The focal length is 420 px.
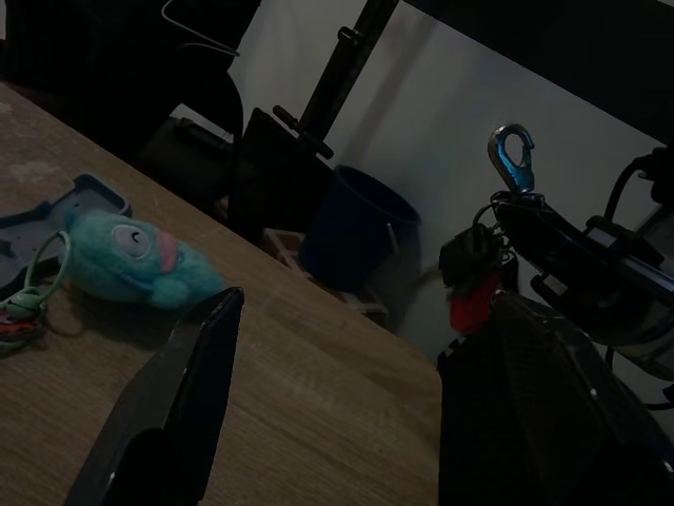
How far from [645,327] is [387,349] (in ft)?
0.679

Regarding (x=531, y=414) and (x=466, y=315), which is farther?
(x=466, y=315)

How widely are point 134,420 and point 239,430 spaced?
199mm

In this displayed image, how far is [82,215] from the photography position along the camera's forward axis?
9.91 inches

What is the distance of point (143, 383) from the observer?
7.1 cm

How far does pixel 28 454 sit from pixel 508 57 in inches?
43.89

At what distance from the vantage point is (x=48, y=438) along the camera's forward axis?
195 millimetres

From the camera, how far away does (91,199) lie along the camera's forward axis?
31.2 cm

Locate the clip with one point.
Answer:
[511,157]

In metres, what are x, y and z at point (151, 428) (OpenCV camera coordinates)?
(-0.028, 0.027, 0.064)

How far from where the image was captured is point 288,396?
28.6 cm

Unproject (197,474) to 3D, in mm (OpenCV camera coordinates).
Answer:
(-24, 39, 74)

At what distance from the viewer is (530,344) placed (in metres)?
0.087

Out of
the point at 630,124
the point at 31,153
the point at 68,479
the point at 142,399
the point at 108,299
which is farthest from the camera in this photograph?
the point at 630,124

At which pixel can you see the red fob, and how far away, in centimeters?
[469, 305], 26.3 centimeters

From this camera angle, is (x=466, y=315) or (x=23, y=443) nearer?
(x=23, y=443)

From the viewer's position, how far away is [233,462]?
22.9 centimetres

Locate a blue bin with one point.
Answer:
(359, 227)

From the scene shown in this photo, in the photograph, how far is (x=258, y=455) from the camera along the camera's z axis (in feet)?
0.787

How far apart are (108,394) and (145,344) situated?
4.2 centimetres
